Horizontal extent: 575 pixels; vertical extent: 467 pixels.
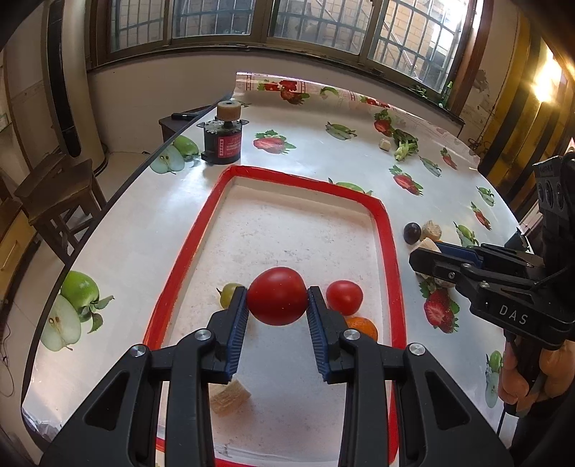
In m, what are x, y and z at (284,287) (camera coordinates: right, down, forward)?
(0.004, 0.026, 0.108)

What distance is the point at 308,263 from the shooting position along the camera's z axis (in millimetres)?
226

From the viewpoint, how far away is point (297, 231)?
0.250 m

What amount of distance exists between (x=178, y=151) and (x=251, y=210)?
16.0 cm

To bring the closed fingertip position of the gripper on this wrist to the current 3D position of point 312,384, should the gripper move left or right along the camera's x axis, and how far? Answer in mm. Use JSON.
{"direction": "right", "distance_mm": 31}

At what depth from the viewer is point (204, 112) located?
0.406 metres

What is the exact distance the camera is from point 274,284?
108 mm

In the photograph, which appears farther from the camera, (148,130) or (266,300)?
(148,130)

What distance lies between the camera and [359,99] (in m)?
0.441

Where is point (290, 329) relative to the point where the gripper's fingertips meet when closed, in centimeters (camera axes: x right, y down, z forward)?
(1.3, 4.7, 5.1)

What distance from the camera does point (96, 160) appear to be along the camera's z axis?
1325 millimetres

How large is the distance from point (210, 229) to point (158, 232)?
0.195 ft

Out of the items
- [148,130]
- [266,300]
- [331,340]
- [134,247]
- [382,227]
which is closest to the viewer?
[331,340]

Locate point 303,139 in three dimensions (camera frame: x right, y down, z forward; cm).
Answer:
(5.4, -18.8, 40.4)

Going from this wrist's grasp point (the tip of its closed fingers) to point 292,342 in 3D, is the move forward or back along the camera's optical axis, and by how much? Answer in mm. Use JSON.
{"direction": "forward", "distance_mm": 43}

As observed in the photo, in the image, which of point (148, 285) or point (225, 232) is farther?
point (225, 232)

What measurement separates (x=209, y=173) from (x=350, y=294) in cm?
24.3

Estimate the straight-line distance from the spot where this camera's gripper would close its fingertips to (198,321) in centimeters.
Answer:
8.8

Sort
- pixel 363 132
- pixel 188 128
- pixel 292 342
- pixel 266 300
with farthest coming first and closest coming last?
1. pixel 363 132
2. pixel 188 128
3. pixel 292 342
4. pixel 266 300

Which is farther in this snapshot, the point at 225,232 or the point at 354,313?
the point at 225,232

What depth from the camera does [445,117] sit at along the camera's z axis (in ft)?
3.173

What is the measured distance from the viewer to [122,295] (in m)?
0.170

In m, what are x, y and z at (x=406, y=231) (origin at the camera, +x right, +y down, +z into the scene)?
(0.178, -0.005, 0.265)

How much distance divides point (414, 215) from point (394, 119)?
384 millimetres

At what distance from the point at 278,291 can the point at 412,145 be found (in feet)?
1.851

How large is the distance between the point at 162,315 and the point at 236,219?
136 mm

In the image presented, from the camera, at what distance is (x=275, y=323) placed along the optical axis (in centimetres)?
11.3
